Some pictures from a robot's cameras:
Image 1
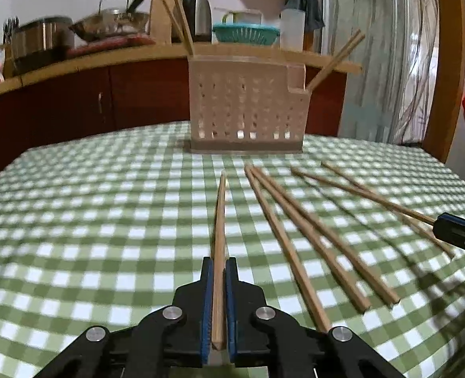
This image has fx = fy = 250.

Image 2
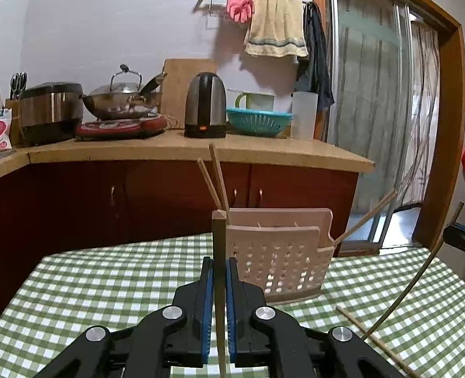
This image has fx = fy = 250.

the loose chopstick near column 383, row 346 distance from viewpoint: 0.26 m
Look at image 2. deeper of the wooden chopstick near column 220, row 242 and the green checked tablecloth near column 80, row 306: the green checked tablecloth
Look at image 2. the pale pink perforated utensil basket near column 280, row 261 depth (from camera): 0.34 m
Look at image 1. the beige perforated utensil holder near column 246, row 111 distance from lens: 0.34 m
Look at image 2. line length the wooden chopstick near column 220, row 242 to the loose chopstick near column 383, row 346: 0.36 m
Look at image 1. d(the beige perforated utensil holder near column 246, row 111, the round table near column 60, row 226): 0.28 m
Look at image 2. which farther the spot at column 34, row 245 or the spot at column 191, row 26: the spot at column 191, row 26
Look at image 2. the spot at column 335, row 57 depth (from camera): 1.21 m
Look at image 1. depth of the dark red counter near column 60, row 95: 0.61 m
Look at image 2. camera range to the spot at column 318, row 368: 0.06 m
